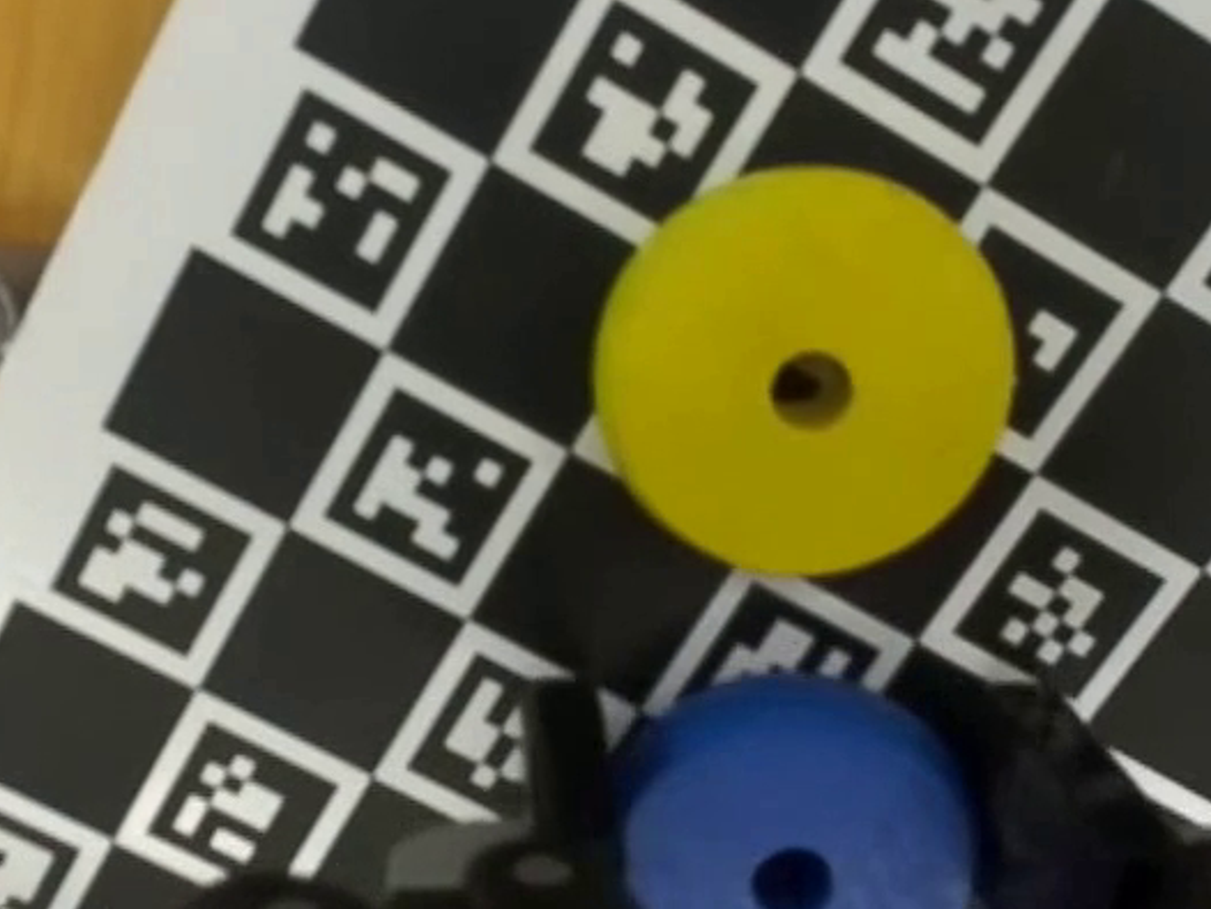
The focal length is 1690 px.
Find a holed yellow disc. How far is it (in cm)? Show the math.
Pixel: (806, 339)
Edge pixels: (658, 516), (953, 222)
Span in pixels = sqrt((953 - 658)**2 + (516 - 222)**2) = 416 px
True span ~ 3.6 cm
Distance from the camera = focal length * true span / span in pixels = 1690 * 3.6 / 416 = 14.6 cm
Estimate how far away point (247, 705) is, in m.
0.171
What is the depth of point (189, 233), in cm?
15.4
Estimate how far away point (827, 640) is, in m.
0.168
